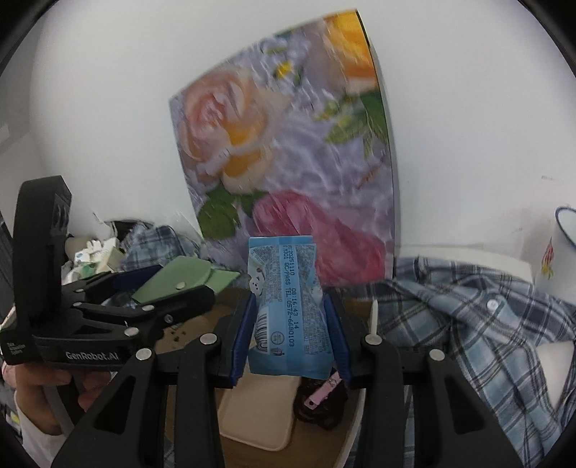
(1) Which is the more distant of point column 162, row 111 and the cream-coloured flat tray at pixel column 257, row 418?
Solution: point column 162, row 111
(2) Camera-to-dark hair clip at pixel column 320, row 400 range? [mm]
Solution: 136
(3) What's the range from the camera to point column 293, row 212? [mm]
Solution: 243
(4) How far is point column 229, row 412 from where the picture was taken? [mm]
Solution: 158
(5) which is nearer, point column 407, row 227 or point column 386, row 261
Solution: point column 386, row 261
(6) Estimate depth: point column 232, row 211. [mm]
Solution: 292
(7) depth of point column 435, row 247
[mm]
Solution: 259
